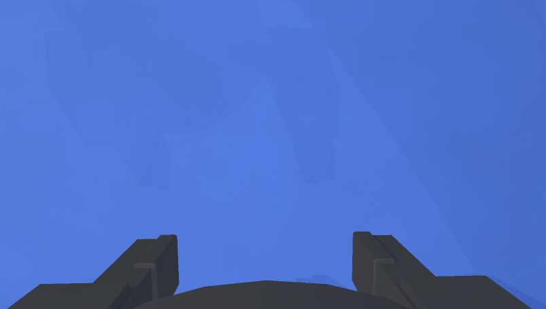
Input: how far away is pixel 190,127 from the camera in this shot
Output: Its depth is about 177 millimeters.
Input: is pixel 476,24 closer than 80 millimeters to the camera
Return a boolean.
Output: False
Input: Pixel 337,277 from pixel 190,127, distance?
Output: Straight line: 117 millimeters.
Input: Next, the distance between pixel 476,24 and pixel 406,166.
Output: It comes to 87 millimeters.
